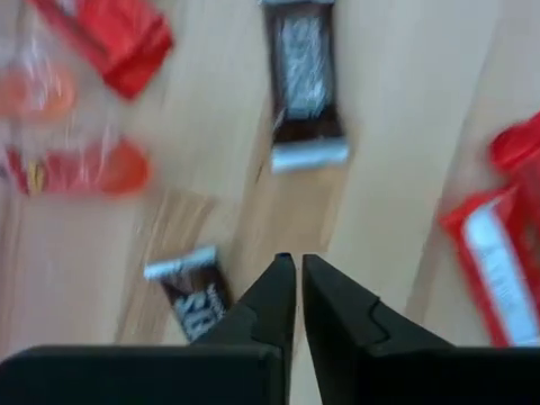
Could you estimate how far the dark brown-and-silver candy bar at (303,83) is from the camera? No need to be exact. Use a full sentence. Relative to the camera, the dark brown-and-silver candy bar at (303,83) sits at a depth of 15 cm.
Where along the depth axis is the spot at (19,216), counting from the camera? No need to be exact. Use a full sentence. Measured from the camera, the spot at (19,216) is 16 cm away.
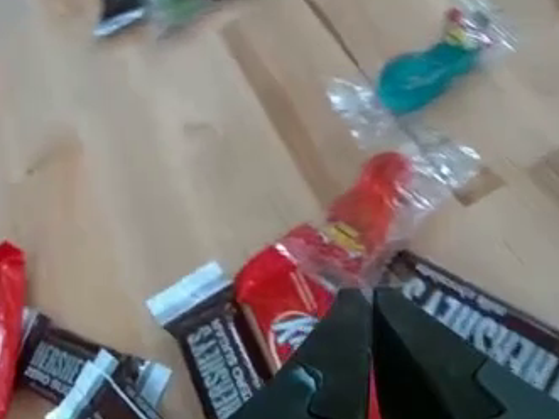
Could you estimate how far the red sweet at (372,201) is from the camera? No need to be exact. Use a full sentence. Relative to the camera, the red sweet at (372,201) sits at a depth of 20 cm.
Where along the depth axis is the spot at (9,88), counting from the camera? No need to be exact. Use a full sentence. Measured from the camera, the spot at (9,88) is 33 cm away.
